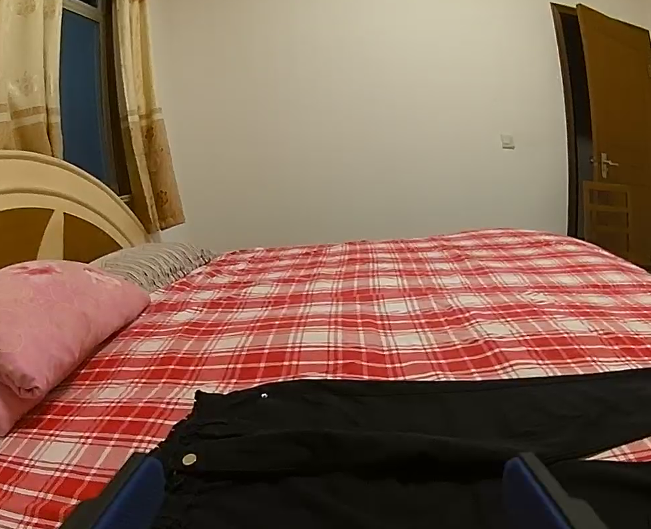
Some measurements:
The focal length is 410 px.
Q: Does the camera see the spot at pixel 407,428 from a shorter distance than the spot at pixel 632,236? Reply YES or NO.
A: YES
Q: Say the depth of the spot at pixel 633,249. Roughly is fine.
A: 7 feet
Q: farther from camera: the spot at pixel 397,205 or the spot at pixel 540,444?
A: The spot at pixel 397,205
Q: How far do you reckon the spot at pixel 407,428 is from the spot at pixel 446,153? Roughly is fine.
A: 7 feet
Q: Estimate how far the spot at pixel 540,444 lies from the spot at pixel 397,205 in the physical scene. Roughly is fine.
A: 7 feet
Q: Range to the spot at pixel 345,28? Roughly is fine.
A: 7 feet
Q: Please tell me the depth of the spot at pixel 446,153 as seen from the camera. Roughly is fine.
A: 8 feet
